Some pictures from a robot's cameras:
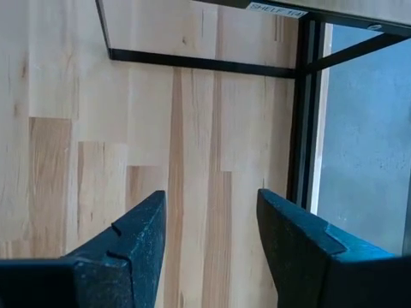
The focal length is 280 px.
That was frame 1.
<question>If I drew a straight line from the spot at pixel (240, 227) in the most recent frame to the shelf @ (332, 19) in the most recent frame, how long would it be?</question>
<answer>0.226 meters.</answer>
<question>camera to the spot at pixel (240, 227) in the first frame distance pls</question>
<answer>0.323 meters.</answer>
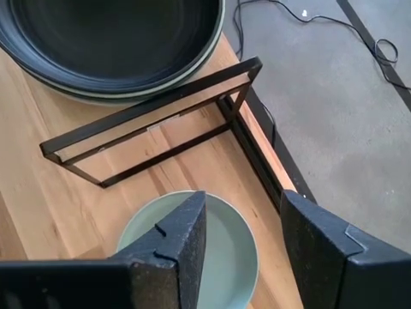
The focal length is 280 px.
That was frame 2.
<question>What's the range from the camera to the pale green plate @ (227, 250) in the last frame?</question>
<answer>0.390 meters.</answer>
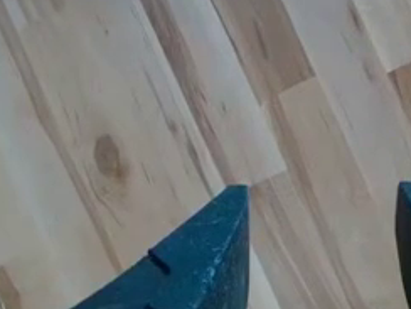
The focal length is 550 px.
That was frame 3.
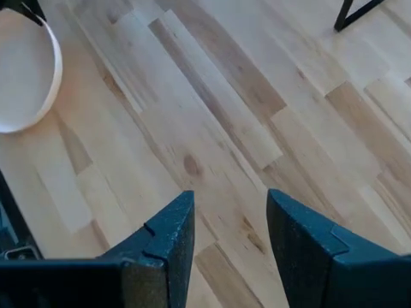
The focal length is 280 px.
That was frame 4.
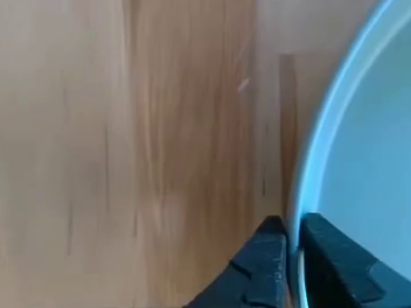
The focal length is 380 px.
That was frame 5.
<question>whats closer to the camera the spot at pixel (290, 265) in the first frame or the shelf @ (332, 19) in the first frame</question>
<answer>The spot at pixel (290, 265) in the first frame.</answer>
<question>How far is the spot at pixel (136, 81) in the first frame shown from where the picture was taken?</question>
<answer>0.275 meters.</answer>
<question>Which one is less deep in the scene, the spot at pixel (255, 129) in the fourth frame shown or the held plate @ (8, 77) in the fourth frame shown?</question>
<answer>The spot at pixel (255, 129) in the fourth frame shown.</answer>
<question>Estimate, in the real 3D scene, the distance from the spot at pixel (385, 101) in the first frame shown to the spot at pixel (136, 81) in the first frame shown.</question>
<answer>1.572 meters.</answer>
